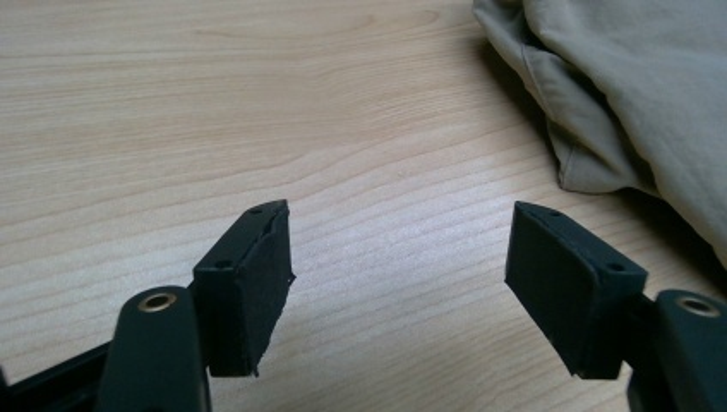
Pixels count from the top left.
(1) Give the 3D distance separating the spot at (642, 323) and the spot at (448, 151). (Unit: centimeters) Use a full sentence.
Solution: The Euclidean distance from the spot at (642, 323) to the spot at (448, 151) measures 11.2 centimeters.
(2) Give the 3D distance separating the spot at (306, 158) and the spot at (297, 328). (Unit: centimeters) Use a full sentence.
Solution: The Euclidean distance from the spot at (306, 158) to the spot at (297, 328) measures 7.0 centimeters.
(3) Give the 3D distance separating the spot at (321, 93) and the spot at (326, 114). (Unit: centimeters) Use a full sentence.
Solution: The Euclidean distance from the spot at (321, 93) to the spot at (326, 114) measures 1.4 centimeters.
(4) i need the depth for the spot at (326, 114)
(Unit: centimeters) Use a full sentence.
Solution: The camera is separated from the spot at (326, 114) by 17.0 centimeters.
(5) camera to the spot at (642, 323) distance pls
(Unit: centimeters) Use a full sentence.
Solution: The spot at (642, 323) is at a depth of 6.3 centimeters.
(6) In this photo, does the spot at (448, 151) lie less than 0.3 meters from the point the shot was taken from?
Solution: yes
